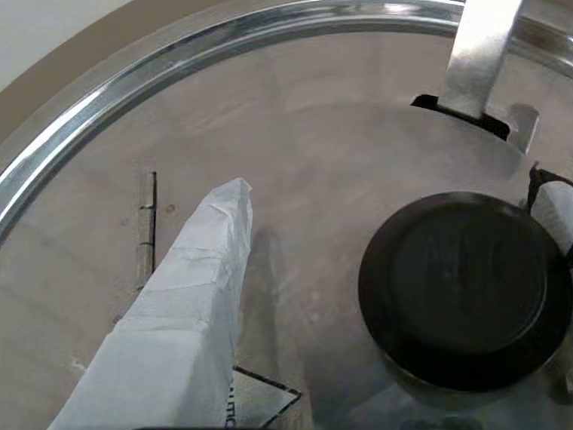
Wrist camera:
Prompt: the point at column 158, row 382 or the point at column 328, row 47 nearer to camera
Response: The point at column 158, row 382

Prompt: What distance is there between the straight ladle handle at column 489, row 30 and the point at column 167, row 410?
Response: About 11.8 centimeters

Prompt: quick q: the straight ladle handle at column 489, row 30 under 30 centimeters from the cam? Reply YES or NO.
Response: YES

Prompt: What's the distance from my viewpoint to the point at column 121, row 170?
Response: About 17.3 centimeters

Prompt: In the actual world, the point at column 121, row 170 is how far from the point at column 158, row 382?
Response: About 11.3 centimeters

